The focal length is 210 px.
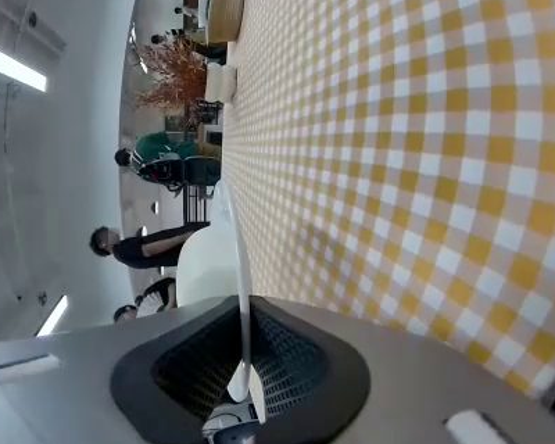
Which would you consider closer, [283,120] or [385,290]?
[385,290]

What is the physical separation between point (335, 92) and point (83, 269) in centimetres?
462.8

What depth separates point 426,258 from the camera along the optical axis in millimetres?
96

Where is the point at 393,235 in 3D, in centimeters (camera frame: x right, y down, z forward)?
(6.6, 0.9, 11.5)

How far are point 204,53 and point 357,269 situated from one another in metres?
3.026

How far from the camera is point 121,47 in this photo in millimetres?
2122

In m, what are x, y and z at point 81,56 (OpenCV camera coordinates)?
(-3.165, -2.624, 1.852)

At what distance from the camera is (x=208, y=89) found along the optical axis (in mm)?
448

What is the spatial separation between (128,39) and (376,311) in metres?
4.403

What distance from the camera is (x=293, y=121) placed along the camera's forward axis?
0.701ft

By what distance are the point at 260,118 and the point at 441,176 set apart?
11.69 inches

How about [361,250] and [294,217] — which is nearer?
[361,250]

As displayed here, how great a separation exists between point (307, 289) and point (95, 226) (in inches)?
161.36

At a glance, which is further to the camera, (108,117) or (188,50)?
(108,117)

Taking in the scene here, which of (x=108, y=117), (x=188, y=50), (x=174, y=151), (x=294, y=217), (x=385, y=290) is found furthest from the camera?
(x=108, y=117)

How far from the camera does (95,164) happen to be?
8.414 ft

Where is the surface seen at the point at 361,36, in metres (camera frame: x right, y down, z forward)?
(0.063, -0.123, 0.108)

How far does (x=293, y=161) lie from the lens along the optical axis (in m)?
0.222

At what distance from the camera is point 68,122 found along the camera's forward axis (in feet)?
7.024

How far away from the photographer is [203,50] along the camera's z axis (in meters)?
2.013

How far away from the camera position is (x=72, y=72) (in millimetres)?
1888

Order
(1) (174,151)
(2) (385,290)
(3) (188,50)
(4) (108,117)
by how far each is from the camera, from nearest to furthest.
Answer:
1. (2) (385,290)
2. (3) (188,50)
3. (1) (174,151)
4. (4) (108,117)

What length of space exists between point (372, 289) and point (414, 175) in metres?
0.074
